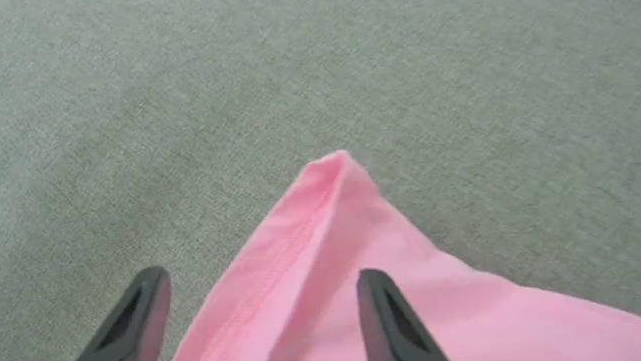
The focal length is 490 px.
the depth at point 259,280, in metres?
about 0.190 m
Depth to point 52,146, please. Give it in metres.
about 0.297 m
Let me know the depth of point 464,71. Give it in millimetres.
about 294 mm
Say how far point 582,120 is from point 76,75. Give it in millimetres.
about 305 mm
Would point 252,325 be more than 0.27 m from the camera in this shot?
no
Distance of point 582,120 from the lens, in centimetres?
about 27.2 cm
